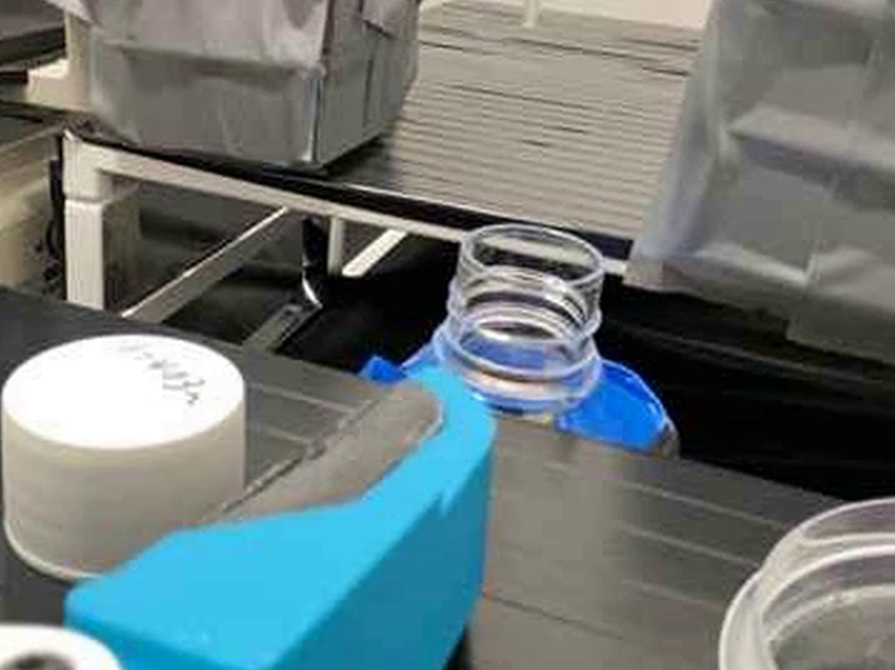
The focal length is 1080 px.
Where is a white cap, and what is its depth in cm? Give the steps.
Pixel: (118, 428)
Opposite edges: (3, 457), (243, 457)
Span in pixels = 243 - 3 = 240 px
Real span ~ 3.8 cm
Distance = focal length * real span / span in pixels = 1080 * 3.8 / 240 = 17.1 cm
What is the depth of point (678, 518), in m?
0.201
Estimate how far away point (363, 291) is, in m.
0.641
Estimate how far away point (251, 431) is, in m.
0.219
